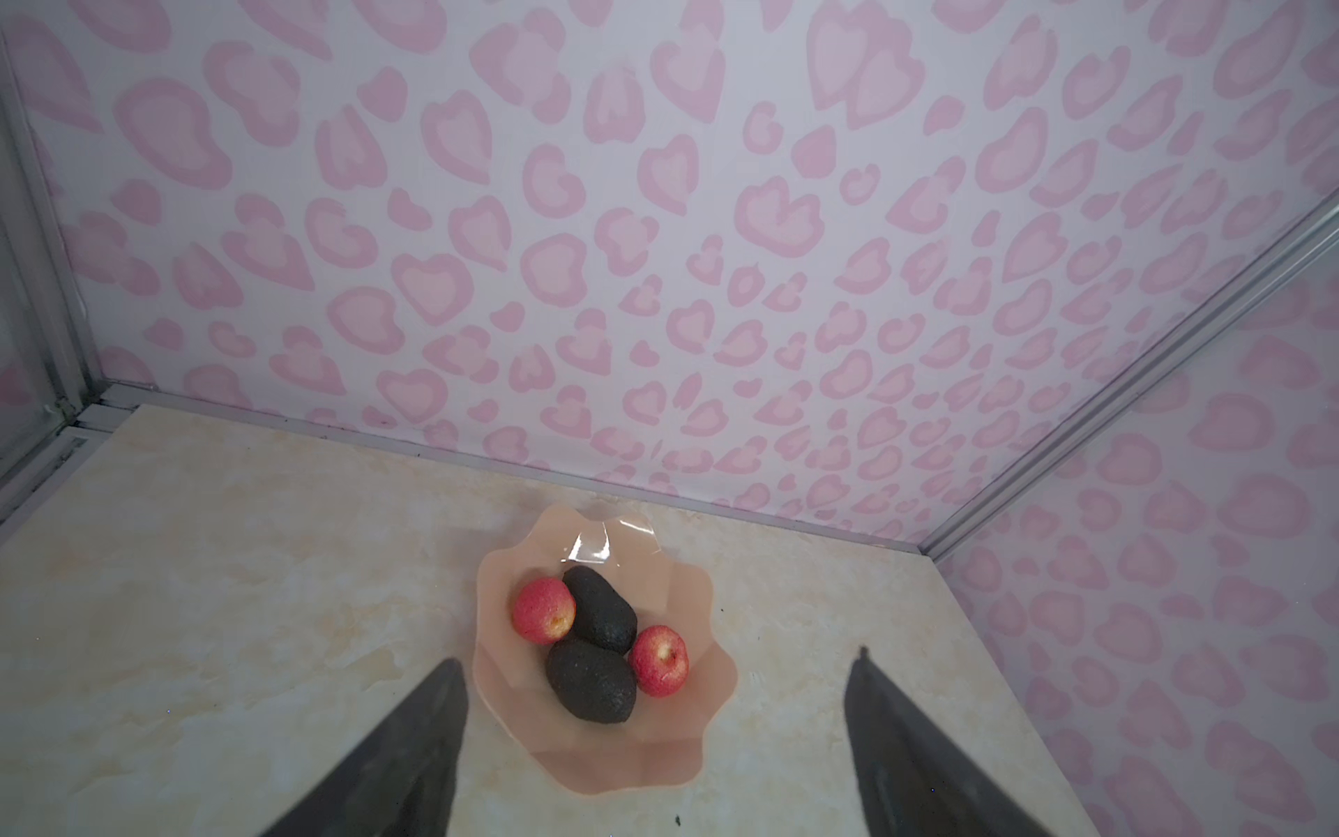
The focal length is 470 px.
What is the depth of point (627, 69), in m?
0.38
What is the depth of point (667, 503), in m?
0.67
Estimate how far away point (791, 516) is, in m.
0.78
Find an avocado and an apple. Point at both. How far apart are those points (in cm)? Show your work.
Avocado: pixel (593, 678), depth ≈ 39.6 cm
Apple: pixel (657, 658), depth ≈ 42.2 cm
Offset in the image plane ≈ 5.5 cm
Depth offset = 42.2 − 39.6 = 2.6 cm
Total distance = √(offset in the image plane² + depth offset²) = √(5.5² + 2.6²) = 6.1 cm
